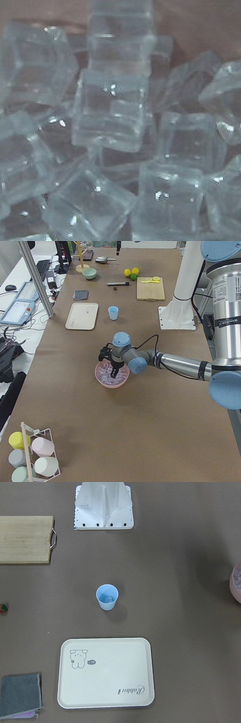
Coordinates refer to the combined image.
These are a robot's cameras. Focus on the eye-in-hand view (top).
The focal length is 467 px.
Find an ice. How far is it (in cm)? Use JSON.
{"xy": [93, 200], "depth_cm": 16.5}
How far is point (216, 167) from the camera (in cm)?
16.8
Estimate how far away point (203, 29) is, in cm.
16.7
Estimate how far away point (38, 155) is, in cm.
16.6
